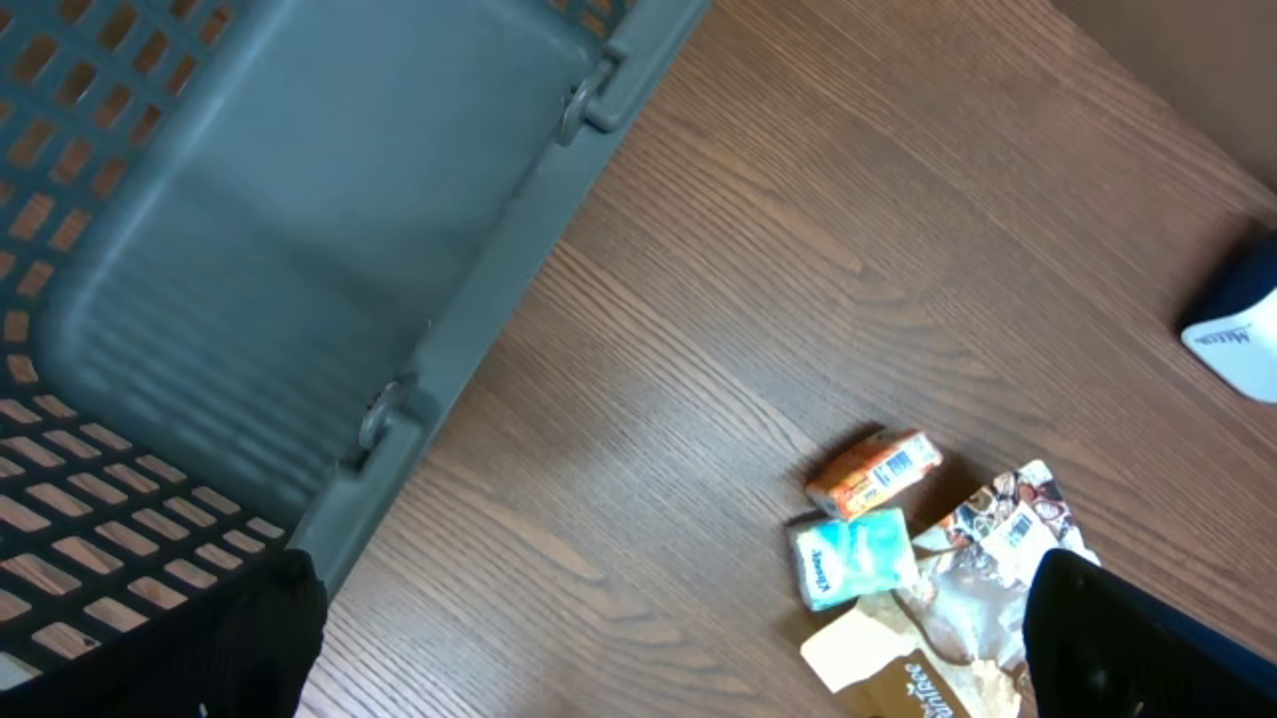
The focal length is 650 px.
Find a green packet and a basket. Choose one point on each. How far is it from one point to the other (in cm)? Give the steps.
Green packet: pixel (852, 555), depth ≈ 42.5 cm
Basket: pixel (300, 168), depth ≈ 40.7 cm
Gap across the image ≈ 43.4 cm
Depth gap = 42.5 − 40.7 = 1.8 cm
Distance = √(gap across the image² + depth gap²) = √(43.4² + 1.8²) = 43.4 cm
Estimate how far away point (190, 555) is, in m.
0.31
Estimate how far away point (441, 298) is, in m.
0.41
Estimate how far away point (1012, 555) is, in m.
0.42
